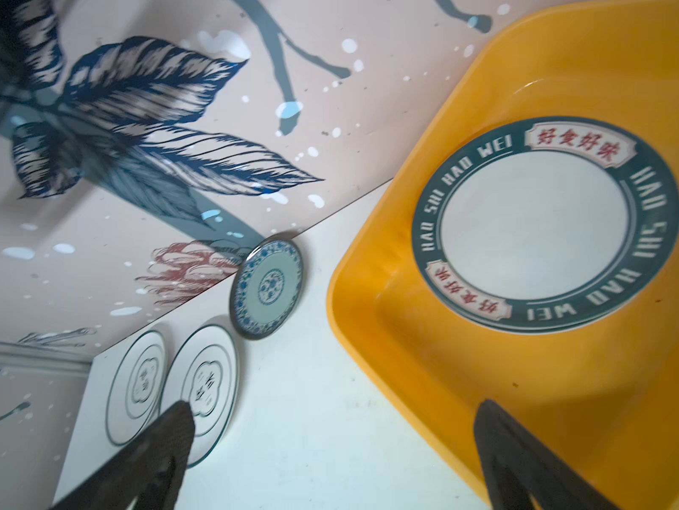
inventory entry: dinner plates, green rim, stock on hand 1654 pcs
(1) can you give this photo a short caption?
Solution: a gripper's view of a yellow bin holding a green-rimmed plate, with three more plates on the white surface beside it.
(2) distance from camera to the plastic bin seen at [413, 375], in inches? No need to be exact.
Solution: 10 inches
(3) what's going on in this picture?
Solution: a two-fingered gripper is over a white surface with three plates on it and a yellow bin that has a green-rimmed plate inside, next to a backdrop printed with leaves.
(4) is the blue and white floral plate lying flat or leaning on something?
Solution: it's lying flat on the white surface.
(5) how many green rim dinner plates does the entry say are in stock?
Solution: 1654 pcs
